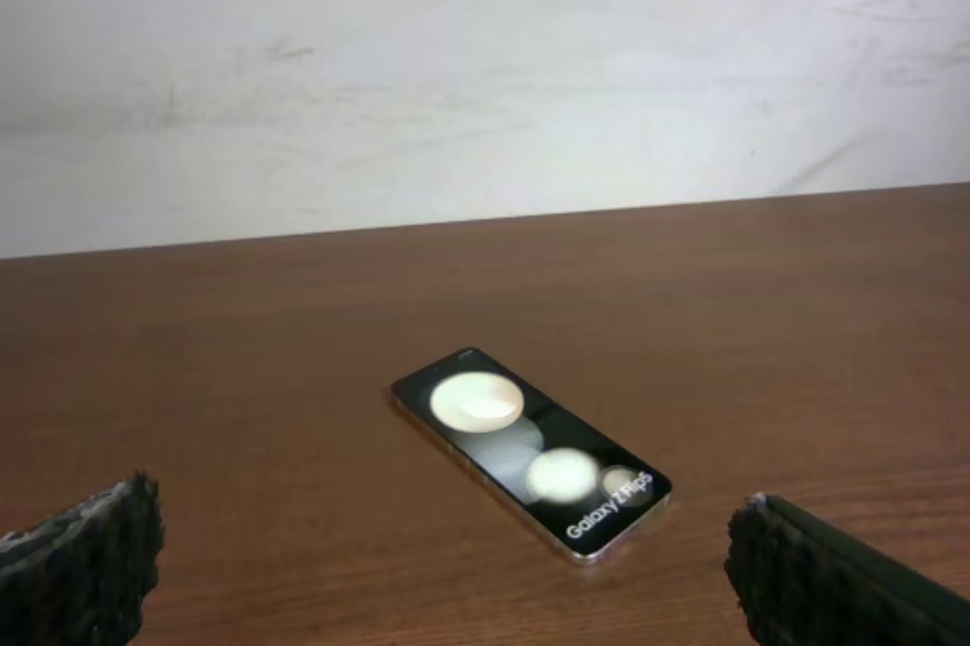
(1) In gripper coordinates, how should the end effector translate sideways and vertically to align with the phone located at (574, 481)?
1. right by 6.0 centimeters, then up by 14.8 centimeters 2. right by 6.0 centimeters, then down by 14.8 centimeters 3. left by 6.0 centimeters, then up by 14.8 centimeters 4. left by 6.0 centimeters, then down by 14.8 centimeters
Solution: 2. right by 6.0 centimeters, then down by 14.8 centimeters
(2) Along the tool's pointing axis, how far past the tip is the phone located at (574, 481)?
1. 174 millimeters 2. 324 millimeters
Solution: 1. 174 millimeters
